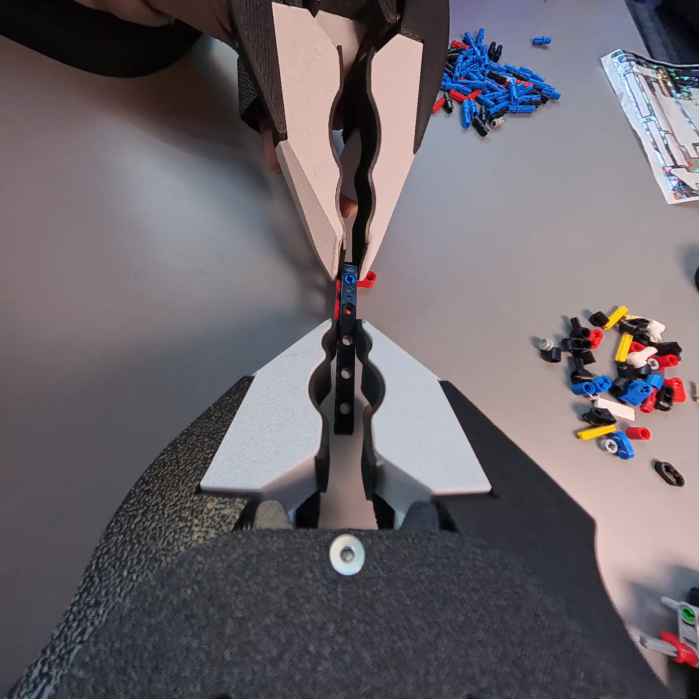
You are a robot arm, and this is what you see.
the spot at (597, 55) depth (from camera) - 27.8 centimetres.
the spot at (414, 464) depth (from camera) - 6.9 centimetres.
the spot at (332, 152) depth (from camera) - 12.6 centimetres.
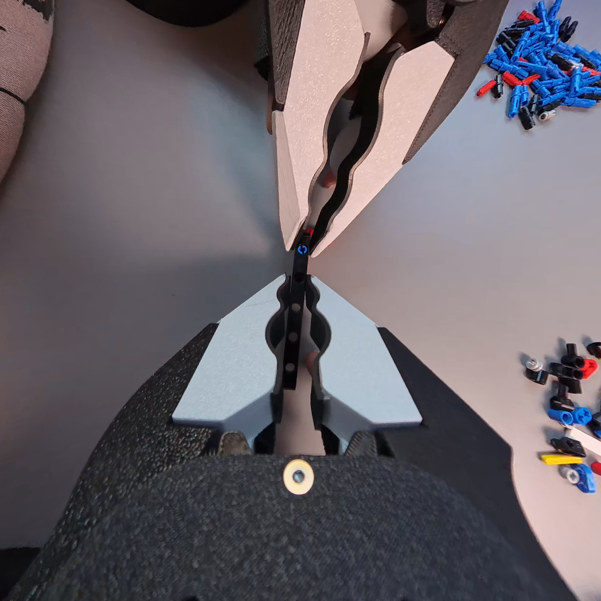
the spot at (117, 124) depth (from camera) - 16.9 centimetres.
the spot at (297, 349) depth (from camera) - 13.9 centimetres.
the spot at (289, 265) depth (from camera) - 16.3 centimetres.
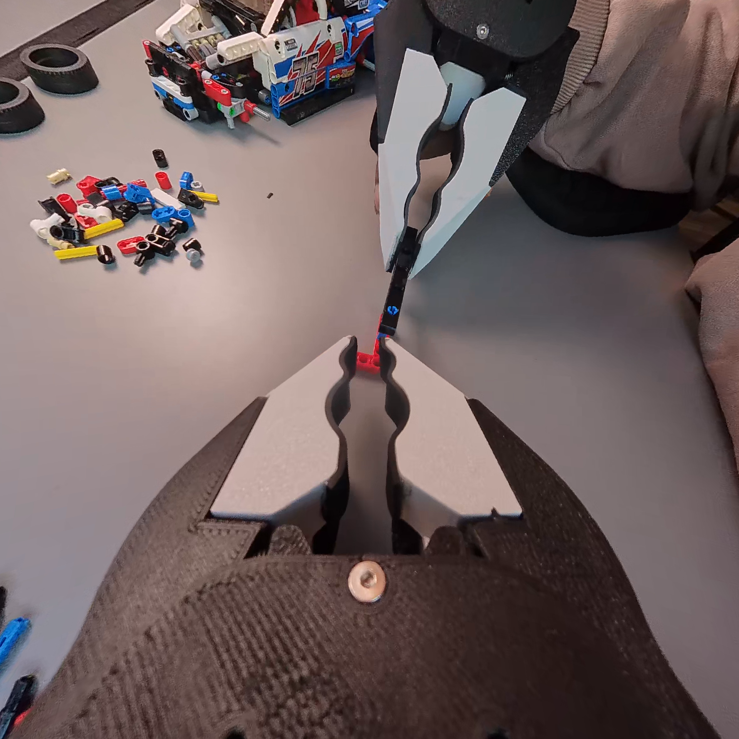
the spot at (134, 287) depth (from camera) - 18.0 centimetres.
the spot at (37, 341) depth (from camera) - 15.7 centimetres.
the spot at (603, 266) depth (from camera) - 26.2 centimetres.
